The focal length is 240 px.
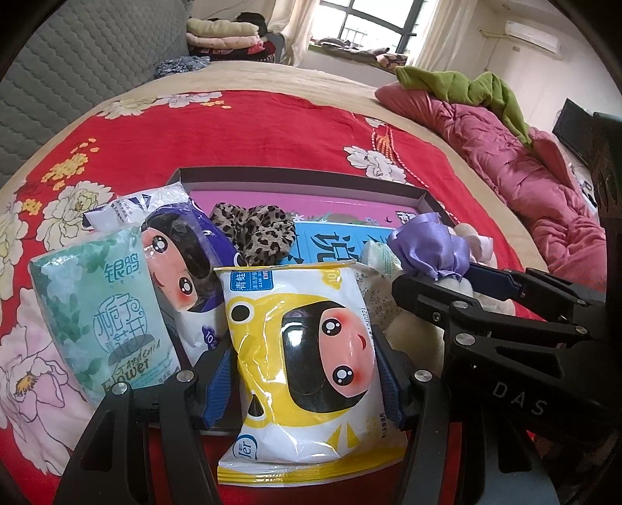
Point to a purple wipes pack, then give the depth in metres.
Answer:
(175, 253), 0.102 metres

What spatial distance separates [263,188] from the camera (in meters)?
0.241

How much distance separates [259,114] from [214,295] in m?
0.381

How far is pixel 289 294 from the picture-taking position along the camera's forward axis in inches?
4.35

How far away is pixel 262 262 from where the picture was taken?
0.159m

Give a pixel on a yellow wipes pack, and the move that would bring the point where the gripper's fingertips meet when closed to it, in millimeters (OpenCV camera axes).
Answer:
[271, 295], offset (-16, -22, -22)

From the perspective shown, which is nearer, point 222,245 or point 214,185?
point 222,245

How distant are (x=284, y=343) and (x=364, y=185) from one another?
0.728 feet

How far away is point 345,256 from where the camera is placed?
0.207 meters

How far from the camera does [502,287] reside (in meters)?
0.114

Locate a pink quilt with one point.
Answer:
(524, 163)

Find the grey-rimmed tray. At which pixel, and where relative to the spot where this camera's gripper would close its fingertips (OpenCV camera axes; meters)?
(295, 175), offset (-0.012, -0.131, 0.110)

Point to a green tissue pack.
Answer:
(97, 310)

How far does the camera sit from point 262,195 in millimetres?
239

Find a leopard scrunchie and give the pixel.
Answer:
[253, 229]

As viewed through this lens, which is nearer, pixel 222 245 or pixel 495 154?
pixel 222 245

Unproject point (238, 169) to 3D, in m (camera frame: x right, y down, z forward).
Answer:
(-0.069, -0.099, 0.222)

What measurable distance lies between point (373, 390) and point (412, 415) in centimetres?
2.9

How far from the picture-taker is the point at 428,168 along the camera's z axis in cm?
40.0

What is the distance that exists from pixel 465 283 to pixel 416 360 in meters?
0.055

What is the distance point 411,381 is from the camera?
0.072m

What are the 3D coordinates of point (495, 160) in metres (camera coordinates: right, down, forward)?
(0.619, -0.348, 0.547)

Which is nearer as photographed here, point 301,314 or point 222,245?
point 301,314
